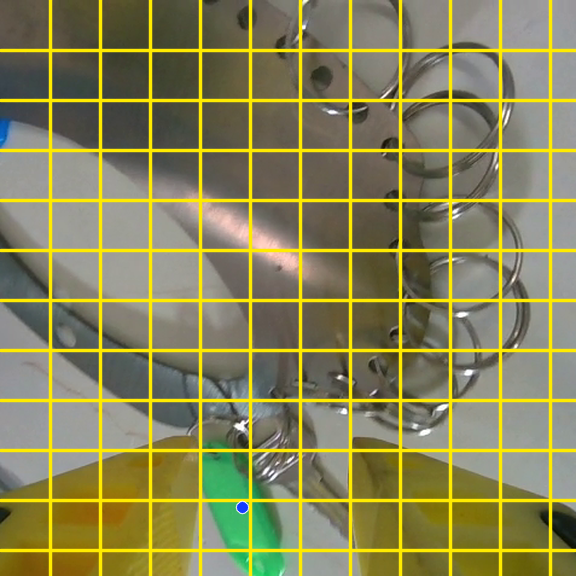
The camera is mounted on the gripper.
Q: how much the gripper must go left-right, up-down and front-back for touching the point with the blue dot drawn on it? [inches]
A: left 0.4; down 1.9; forward 1.1
